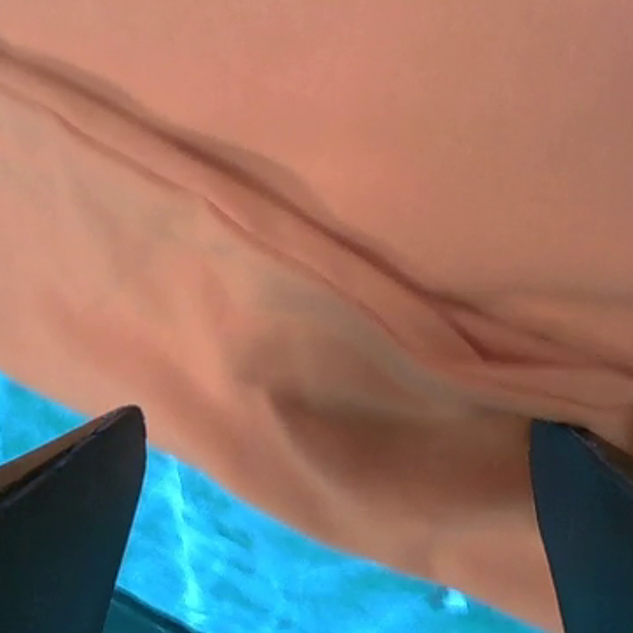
Is the orange cloth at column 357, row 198 inside 3.8 cm of the manipulator's finger tips? Yes or no? no
